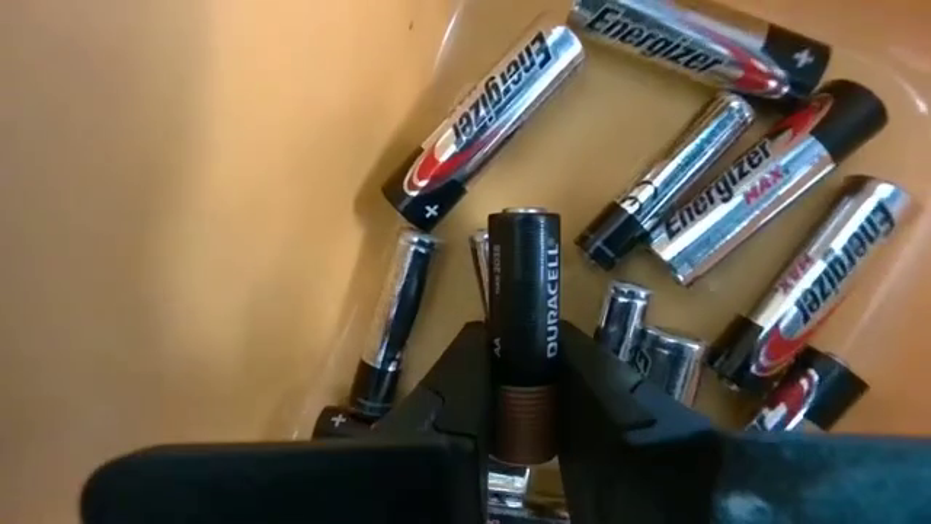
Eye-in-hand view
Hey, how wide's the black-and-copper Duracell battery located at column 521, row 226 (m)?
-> 0.013 meters
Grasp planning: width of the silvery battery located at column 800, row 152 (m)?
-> 0.014 meters
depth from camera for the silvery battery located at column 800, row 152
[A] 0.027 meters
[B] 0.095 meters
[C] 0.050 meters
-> B
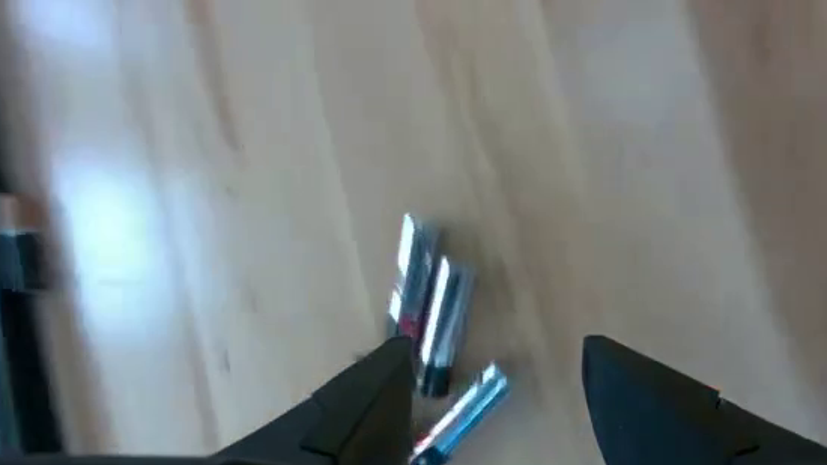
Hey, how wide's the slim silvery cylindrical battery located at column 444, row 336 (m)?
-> 0.014 meters
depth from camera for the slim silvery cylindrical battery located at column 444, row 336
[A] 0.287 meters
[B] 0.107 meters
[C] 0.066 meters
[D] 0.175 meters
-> D
